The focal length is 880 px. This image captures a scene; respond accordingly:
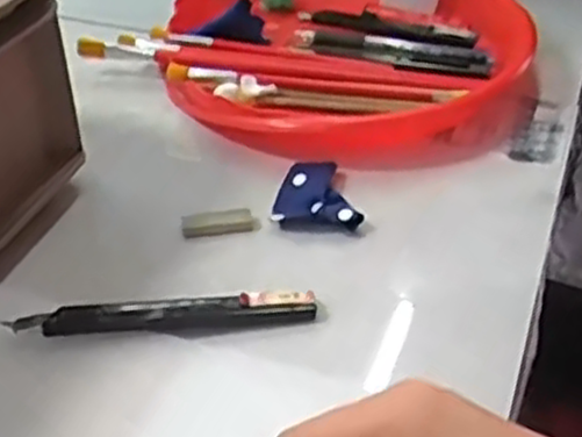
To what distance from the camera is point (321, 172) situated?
0.488m

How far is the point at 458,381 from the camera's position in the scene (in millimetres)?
389

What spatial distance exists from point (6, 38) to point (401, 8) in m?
0.308

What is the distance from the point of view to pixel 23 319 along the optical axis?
0.393m

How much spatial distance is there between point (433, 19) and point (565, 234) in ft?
0.856

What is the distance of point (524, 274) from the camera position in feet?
1.433

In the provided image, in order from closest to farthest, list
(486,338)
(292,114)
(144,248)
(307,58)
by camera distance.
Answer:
(486,338) < (144,248) < (292,114) < (307,58)

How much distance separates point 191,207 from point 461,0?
0.282 meters

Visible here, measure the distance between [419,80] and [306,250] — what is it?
6.78 inches

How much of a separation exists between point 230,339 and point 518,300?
14.1cm

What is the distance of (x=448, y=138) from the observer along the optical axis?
0.518 m

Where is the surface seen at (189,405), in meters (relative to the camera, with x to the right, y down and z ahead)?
(-0.041, 0.076, 0.360)

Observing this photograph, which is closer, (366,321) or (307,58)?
(366,321)

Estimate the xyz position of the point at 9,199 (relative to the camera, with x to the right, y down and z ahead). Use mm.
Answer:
(-144, -10, 448)

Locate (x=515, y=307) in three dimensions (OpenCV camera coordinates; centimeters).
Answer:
(10.7, 4.2, 41.9)

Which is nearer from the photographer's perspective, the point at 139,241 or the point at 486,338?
the point at 486,338

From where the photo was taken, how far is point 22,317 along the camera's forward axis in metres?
0.395

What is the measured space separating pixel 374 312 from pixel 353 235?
54mm

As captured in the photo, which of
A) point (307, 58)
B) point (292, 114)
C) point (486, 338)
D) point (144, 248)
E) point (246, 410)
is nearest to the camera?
point (246, 410)

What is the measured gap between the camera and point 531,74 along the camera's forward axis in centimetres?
56.2

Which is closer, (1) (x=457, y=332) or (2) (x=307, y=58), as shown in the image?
(1) (x=457, y=332)

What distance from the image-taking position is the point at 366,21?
24.44 inches

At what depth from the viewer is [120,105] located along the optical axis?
0.580 metres
